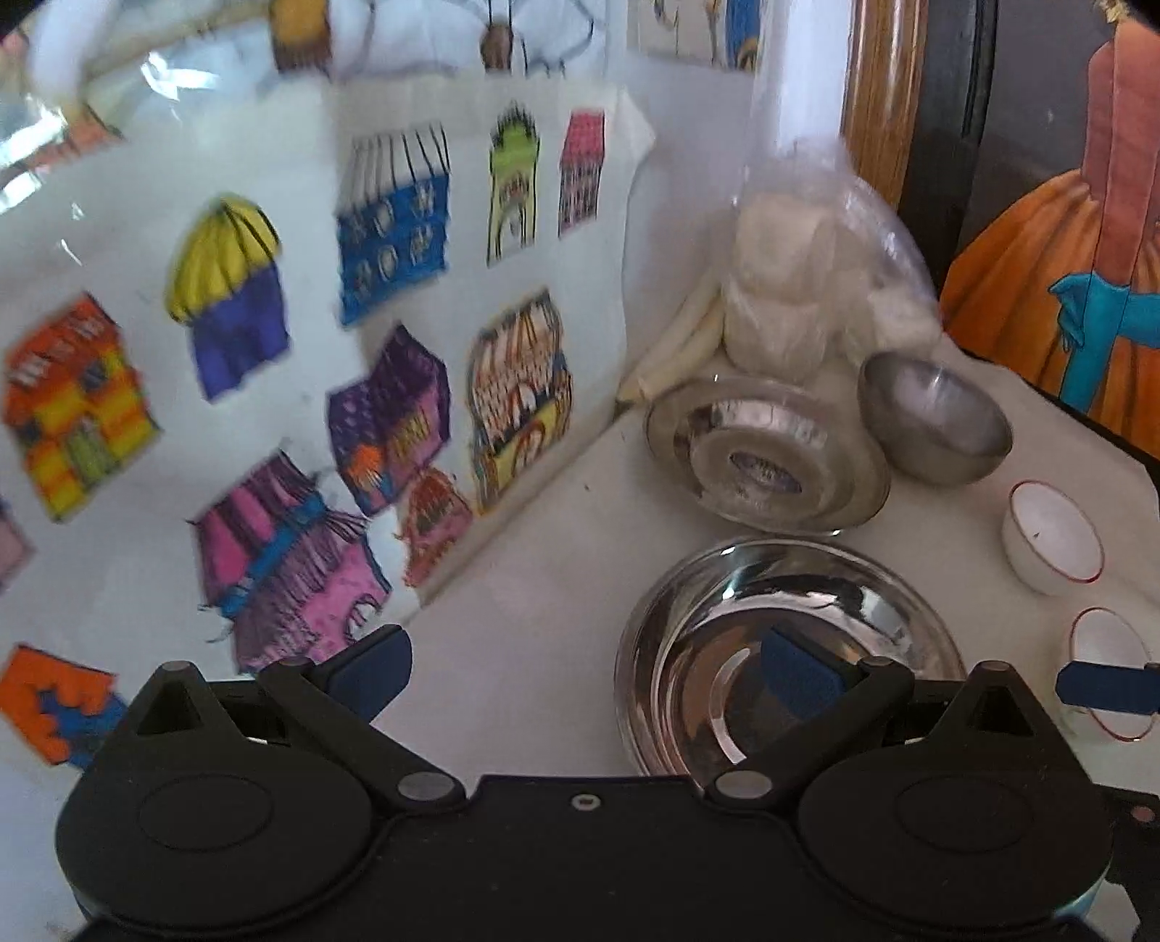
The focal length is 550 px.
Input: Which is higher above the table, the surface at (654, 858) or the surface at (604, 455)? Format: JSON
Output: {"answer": "surface at (654, 858)"}
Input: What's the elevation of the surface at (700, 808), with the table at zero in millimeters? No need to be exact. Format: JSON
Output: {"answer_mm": 159}
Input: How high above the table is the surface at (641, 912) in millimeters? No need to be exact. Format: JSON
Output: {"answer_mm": 166}
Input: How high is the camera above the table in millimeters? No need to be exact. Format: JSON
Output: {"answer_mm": 224}
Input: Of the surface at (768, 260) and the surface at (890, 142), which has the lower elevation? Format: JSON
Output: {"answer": "surface at (768, 260)"}
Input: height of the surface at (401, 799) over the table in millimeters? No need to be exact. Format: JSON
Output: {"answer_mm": 158}
